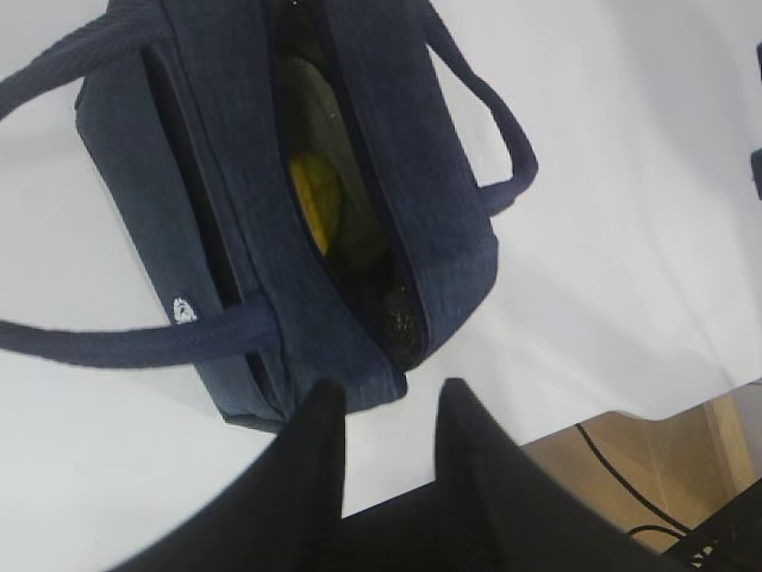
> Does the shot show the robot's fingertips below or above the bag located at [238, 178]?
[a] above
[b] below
b
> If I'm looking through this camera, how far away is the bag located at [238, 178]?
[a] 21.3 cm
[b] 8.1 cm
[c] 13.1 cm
a
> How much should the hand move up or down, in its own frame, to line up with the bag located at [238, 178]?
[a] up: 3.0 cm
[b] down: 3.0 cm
a
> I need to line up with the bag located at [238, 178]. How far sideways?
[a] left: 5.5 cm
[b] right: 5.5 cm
a
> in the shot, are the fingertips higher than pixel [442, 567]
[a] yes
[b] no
a
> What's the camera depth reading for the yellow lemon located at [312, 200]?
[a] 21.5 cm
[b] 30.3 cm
b
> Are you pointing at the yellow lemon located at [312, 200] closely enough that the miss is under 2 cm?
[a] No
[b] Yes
a
